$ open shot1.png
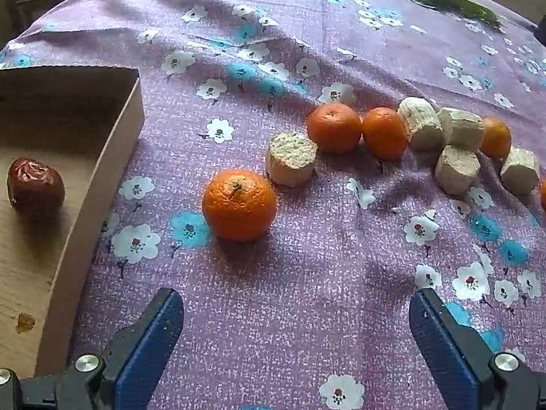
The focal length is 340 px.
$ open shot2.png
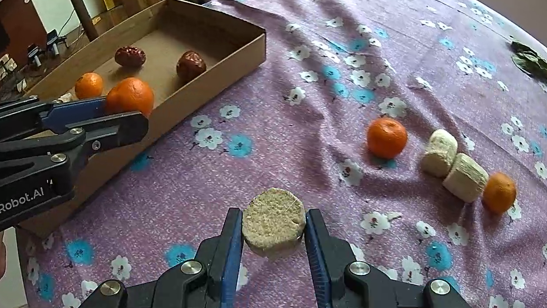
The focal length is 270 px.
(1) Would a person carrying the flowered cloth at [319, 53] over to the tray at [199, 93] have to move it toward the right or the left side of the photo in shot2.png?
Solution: left
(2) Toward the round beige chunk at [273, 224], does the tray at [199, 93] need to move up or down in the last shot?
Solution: down
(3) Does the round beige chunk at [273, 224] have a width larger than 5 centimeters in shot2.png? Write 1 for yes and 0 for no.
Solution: 0
